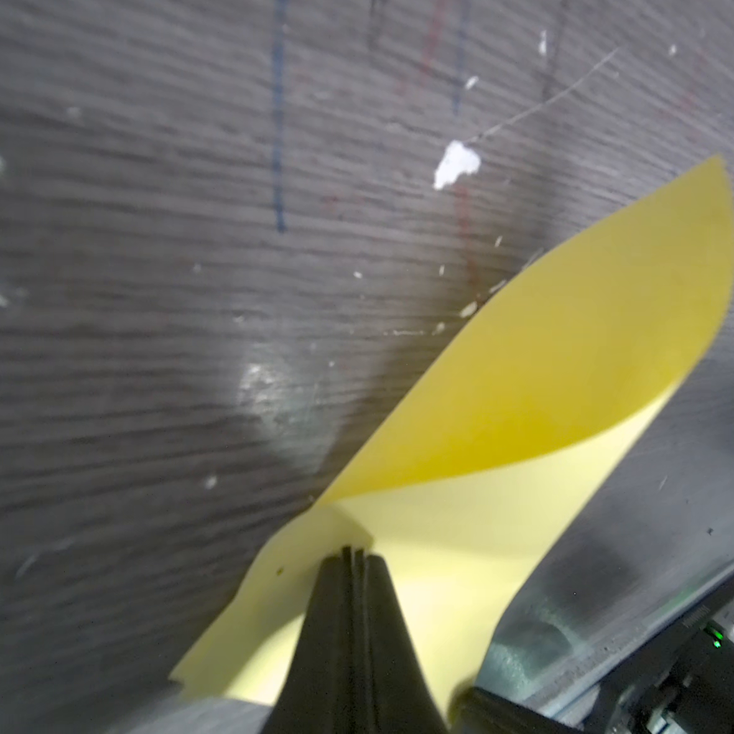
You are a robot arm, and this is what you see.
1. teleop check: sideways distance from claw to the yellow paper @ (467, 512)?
right 1.3 inches
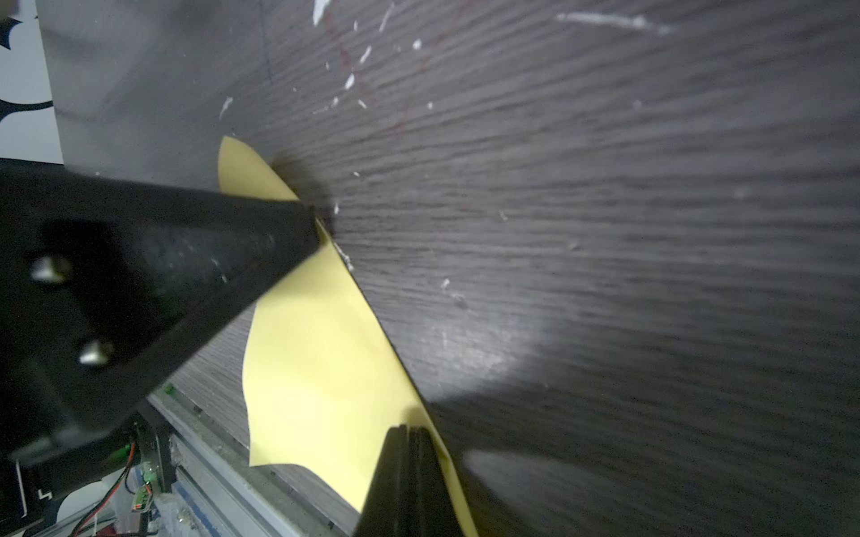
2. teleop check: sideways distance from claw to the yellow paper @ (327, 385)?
left 1.4 inches
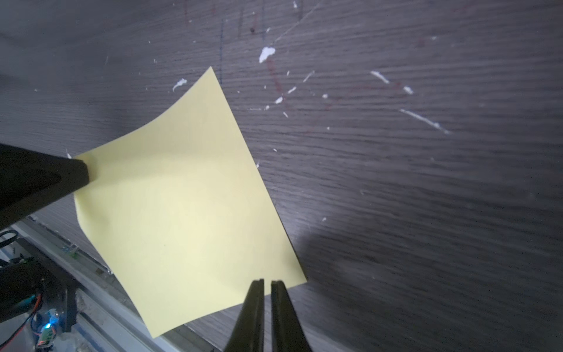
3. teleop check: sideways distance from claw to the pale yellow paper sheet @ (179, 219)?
left 2.6 inches
